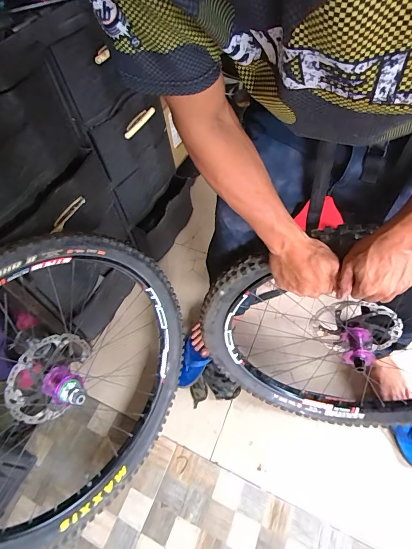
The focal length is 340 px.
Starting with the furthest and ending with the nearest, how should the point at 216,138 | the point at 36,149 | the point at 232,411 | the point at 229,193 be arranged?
the point at 232,411
the point at 36,149
the point at 229,193
the point at 216,138

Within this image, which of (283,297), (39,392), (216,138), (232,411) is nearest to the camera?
(216,138)

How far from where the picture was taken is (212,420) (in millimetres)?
1042

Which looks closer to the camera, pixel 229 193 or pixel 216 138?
pixel 216 138

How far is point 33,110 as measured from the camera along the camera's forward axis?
63.2cm

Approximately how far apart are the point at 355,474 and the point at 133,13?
108.9 cm

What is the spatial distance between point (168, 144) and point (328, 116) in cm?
93.3

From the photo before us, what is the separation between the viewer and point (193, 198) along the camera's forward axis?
139.3 centimetres

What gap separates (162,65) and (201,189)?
1.134 m

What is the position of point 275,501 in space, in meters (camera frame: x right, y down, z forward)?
(0.175, 0.551, 0.934)

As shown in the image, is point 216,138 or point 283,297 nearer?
point 216,138

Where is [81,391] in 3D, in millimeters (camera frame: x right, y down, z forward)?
(-270, 243, 788)

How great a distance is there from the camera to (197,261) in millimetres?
1322

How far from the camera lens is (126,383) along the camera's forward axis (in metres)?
1.087

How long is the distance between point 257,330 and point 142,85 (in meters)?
0.940

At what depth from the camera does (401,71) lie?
20.5cm

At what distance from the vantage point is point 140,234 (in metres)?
1.174

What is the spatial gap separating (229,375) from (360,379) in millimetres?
361

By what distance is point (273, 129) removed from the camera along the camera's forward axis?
491mm

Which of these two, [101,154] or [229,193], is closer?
[229,193]

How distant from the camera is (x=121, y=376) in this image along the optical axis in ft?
3.547

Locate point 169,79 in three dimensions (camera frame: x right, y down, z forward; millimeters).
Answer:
(-36, -194, 306)

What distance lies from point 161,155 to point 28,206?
0.523 meters
